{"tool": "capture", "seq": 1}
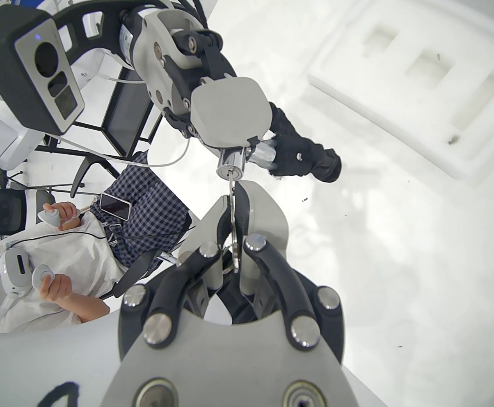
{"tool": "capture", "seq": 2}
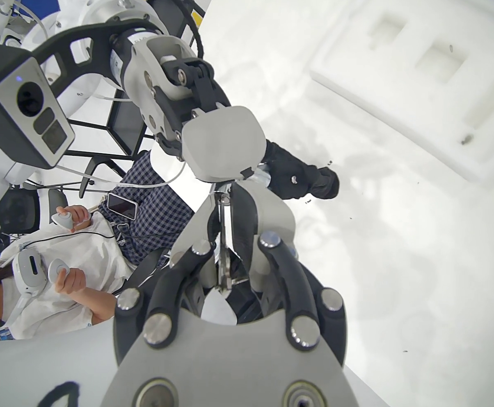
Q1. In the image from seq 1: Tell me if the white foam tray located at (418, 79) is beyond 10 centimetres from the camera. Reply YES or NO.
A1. YES

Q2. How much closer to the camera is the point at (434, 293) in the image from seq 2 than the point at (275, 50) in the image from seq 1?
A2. 10.2 centimetres

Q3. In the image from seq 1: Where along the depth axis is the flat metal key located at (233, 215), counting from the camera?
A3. 11.3 centimetres

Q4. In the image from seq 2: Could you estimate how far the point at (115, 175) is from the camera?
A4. 188.9 centimetres

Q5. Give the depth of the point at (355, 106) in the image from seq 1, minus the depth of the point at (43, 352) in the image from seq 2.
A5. 10.0 centimetres

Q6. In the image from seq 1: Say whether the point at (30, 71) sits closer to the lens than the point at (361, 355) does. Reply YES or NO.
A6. YES

